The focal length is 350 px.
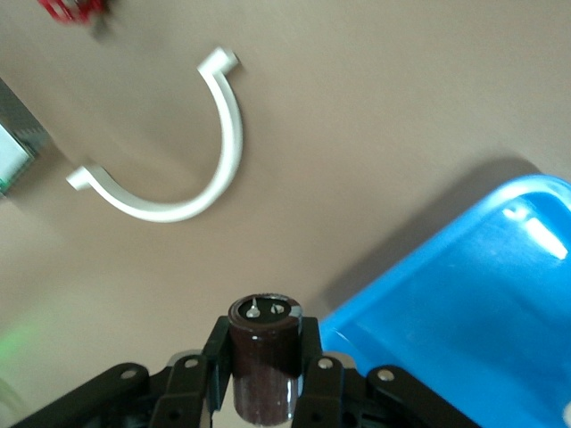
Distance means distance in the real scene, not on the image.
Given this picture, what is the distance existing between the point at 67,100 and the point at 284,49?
213 mm

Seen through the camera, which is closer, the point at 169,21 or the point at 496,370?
the point at 169,21

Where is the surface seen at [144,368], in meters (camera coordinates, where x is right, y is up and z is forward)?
(-0.048, -0.050, 0.114)

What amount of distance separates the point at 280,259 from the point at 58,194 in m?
0.25

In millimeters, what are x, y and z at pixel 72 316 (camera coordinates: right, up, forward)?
(-268, -122, 426)

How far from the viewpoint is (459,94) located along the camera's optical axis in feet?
0.88

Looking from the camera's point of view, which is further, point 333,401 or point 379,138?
point 379,138

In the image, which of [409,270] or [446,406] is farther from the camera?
[409,270]

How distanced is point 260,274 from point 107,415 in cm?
26.0

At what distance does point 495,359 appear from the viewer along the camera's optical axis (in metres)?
0.34

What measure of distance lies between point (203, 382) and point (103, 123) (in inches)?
11.92

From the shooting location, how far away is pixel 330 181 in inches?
12.17

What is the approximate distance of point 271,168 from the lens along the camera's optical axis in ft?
1.03

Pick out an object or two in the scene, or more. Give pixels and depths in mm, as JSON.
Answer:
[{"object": "dark brown capacitor", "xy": [265, 367], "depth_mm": 130}, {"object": "white curved clip", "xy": [231, 149], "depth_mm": 288}]

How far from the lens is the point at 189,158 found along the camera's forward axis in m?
0.33

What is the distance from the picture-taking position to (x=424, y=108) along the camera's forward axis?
10.80 inches

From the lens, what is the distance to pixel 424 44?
0.848ft

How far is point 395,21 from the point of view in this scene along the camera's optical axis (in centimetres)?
25.7
